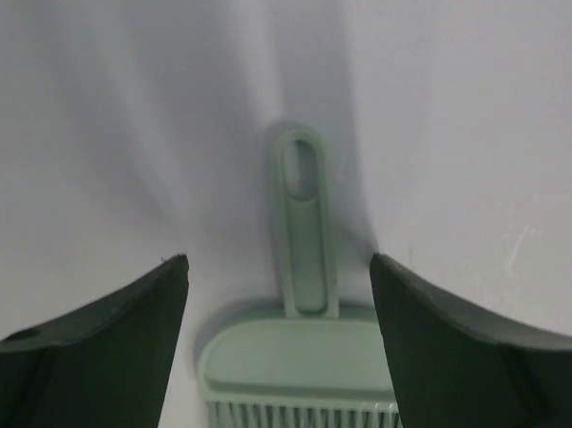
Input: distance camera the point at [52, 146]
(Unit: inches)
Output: 5.9 in
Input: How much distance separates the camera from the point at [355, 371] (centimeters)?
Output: 17.4 cm
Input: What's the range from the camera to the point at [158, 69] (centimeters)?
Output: 13.2 cm
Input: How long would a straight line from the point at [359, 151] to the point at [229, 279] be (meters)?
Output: 0.079 m
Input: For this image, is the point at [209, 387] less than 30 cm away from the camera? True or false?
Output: True
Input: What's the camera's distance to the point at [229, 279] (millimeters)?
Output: 164 mm
